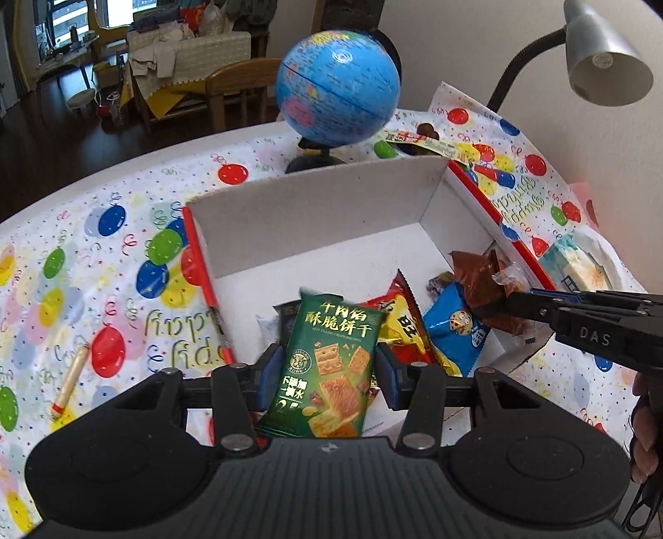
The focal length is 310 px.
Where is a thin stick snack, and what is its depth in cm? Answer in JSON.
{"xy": [71, 379], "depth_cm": 21.3}
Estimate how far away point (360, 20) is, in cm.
252.0
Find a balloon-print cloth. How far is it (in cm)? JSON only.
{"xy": [104, 249], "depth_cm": 30.0}
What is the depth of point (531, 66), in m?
0.48
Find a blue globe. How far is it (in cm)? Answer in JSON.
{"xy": [338, 87], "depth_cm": 25.1}
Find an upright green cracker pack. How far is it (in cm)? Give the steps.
Position in the image: (336, 357)
Endpoints: (285, 361), (369, 386)
Apparent size = √((369 - 285)² + (386 - 361)²) = 88 px
Real size ≈ 4.3 cm
Depth = focal length · real size / apparent size = 310 · 4.3 / 88 = 15.1 cm
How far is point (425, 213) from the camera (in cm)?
38.1
